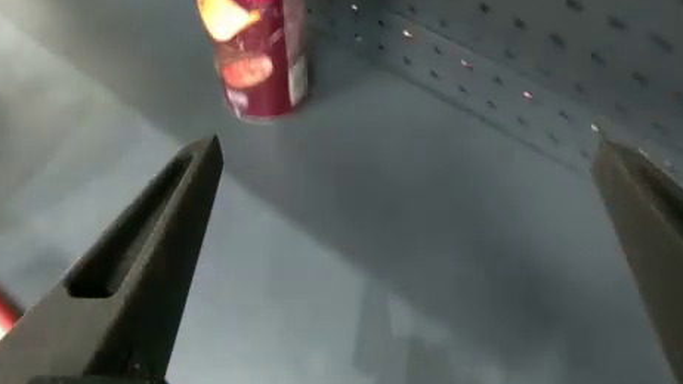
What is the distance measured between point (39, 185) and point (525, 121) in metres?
0.355

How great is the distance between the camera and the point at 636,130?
301 millimetres

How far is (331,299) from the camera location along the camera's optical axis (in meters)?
0.309

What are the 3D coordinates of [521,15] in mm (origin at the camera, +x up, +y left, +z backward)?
(114, -116, -299)

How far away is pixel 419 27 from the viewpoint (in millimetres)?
359

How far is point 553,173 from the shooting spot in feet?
1.172

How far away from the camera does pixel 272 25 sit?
0.303 metres

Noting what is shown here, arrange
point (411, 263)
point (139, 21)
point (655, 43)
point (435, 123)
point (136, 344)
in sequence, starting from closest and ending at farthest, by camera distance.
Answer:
point (136, 344), point (655, 43), point (411, 263), point (435, 123), point (139, 21)

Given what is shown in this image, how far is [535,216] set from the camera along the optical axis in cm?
33.8

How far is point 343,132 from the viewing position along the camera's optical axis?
38.3 cm

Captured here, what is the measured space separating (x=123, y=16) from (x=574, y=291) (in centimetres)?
45.0

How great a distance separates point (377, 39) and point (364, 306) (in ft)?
0.717

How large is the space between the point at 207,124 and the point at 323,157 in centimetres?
9.8

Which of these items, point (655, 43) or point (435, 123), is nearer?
point (655, 43)

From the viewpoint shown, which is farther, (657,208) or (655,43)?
(655,43)

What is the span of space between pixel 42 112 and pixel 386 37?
0.918 feet

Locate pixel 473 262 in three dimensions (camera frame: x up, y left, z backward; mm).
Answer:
(-47, -88, -320)

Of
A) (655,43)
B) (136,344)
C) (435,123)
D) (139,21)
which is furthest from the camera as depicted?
(139,21)

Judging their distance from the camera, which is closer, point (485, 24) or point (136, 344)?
point (136, 344)

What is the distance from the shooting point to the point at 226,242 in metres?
0.332

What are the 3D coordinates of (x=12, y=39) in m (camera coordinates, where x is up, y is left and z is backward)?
(0.136, 0.290, -0.442)

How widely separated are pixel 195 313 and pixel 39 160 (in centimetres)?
17.7

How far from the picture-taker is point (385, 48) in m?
0.397
